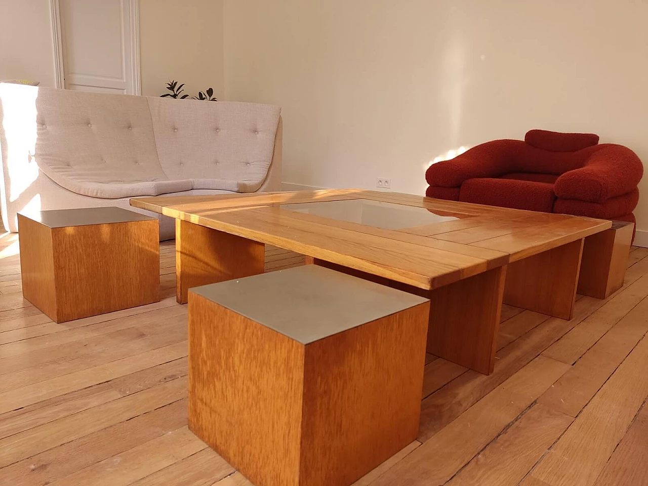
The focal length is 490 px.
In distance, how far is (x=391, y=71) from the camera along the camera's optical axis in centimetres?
427

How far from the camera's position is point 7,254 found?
8.19 ft

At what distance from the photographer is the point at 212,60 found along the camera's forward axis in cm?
583

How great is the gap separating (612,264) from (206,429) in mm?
1862

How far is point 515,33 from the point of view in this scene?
3.57 m

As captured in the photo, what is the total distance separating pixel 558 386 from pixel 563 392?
0.03 meters

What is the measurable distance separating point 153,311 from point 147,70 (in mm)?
4331

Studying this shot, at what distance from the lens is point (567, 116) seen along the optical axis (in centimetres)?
342

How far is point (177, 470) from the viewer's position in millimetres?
930

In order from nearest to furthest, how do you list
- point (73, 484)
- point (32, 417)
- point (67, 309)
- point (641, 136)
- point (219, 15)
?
point (73, 484), point (32, 417), point (67, 309), point (641, 136), point (219, 15)

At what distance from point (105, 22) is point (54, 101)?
2.60 meters

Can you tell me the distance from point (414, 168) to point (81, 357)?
10.9ft

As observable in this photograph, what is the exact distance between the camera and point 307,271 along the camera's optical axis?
1123mm

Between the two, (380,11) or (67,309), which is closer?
(67,309)

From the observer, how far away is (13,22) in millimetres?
4352

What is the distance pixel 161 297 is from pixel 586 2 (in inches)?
128

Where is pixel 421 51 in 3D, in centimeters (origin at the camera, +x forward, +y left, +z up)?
(405, -80, 157)

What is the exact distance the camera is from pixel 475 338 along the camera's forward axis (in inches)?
55.2

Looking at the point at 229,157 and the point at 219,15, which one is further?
the point at 219,15

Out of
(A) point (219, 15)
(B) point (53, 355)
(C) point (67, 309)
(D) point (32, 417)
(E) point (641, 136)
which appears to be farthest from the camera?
(A) point (219, 15)

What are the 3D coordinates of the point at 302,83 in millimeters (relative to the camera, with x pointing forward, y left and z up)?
(4996, 213, 1612)

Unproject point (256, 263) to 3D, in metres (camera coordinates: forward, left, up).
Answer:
(2.06, 0.28, -0.09)

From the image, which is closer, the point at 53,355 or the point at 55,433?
the point at 55,433
